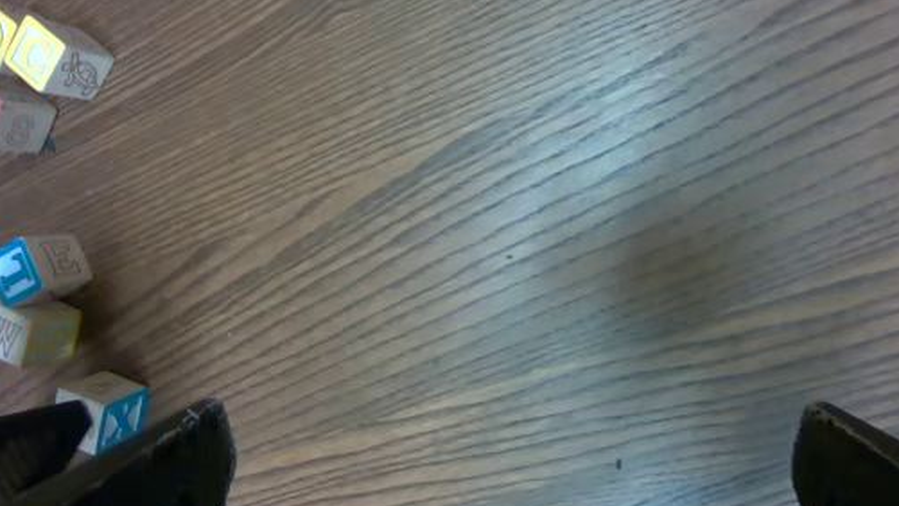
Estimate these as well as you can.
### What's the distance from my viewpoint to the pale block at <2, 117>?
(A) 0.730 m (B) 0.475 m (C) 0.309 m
(C) 0.309 m

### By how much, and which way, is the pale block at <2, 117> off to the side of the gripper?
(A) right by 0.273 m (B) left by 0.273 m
(B) left by 0.273 m

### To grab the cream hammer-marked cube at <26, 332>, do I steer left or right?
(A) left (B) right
(A) left

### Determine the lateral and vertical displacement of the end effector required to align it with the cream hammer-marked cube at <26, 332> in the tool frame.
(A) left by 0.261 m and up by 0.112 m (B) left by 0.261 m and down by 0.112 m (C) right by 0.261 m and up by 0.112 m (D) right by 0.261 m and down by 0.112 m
(B) left by 0.261 m and down by 0.112 m

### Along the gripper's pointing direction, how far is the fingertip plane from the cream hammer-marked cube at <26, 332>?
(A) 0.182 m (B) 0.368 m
(A) 0.182 m

